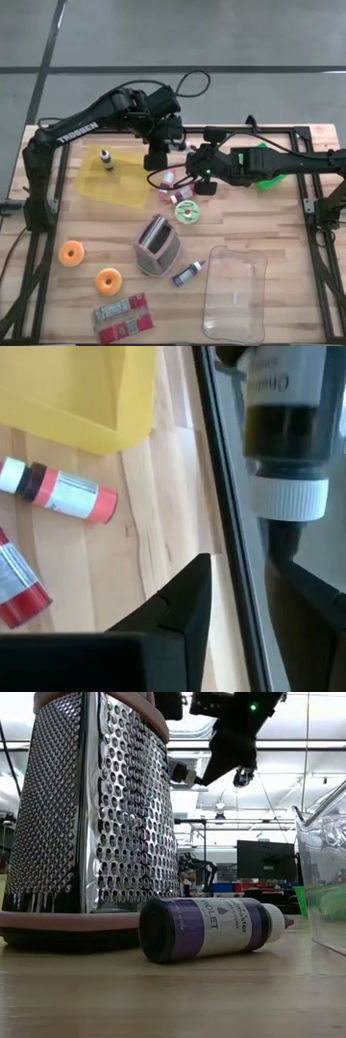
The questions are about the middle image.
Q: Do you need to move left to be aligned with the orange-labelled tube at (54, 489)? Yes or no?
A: yes
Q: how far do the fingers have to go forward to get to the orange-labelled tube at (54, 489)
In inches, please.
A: roughly 6.2 inches
